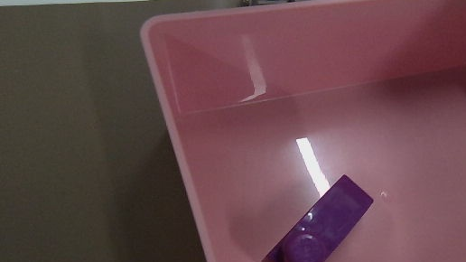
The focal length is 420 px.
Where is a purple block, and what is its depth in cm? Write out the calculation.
Pixel: (302, 251)
Edge pixels: (301, 218), (333, 248)
Span in pixels = sqrt((333 - 301)**2 + (248 - 218)**2) = 44 px
Physical span ~ 3.0 cm
Depth = focal length * physical span / span in pixels = 420 * 3.0 / 44 = 28.6 cm
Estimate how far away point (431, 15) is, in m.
0.329
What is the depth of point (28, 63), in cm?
32.9
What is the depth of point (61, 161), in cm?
30.8
